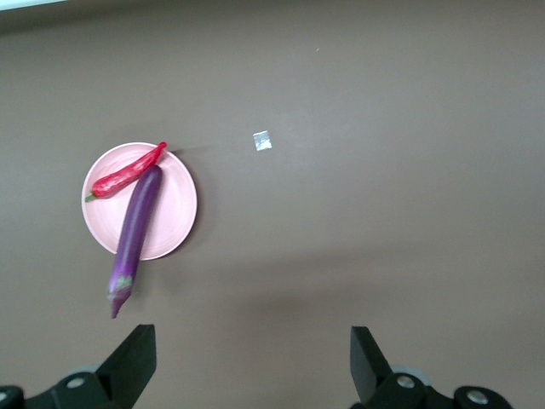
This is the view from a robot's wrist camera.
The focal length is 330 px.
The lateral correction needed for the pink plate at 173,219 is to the left.
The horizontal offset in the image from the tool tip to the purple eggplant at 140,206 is 20.6 cm to the left.
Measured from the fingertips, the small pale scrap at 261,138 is 43.1 cm away.
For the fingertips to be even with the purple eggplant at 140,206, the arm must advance 36.9 cm.
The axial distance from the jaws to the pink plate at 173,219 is 40.4 cm.
